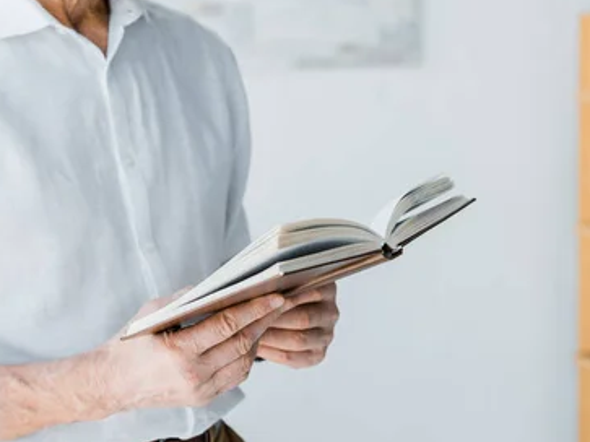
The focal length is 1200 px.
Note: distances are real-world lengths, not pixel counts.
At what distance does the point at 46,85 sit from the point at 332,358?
5.56ft

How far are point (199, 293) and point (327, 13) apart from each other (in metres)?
1.94

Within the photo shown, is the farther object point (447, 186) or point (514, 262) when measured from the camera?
point (514, 262)

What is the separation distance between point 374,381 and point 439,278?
30 centimetres

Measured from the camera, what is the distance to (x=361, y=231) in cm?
102

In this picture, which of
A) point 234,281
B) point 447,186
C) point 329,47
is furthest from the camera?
point 329,47

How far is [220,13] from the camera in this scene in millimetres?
2687

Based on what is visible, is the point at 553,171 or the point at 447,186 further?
the point at 553,171

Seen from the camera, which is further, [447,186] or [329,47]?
[329,47]

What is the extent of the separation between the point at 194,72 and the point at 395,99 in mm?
1482

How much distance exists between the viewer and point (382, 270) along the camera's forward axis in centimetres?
290

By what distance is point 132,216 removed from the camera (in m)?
1.30

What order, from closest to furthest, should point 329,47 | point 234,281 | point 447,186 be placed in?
point 234,281 < point 447,186 < point 329,47

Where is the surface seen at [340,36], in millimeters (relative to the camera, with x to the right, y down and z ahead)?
(106, -431, 2807)

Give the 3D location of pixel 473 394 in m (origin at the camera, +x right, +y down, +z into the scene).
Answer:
(0.46, 0.44, 3.06)

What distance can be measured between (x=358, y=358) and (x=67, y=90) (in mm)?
1723

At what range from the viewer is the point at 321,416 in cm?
287

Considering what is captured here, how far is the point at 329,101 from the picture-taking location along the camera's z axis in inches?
111

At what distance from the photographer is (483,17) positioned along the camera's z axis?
299 cm

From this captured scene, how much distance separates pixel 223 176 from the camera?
55.8 inches

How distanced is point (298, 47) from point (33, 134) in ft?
5.15

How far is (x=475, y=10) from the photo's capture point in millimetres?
2977

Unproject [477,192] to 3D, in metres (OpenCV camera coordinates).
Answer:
(0.46, -0.07, 3.03)
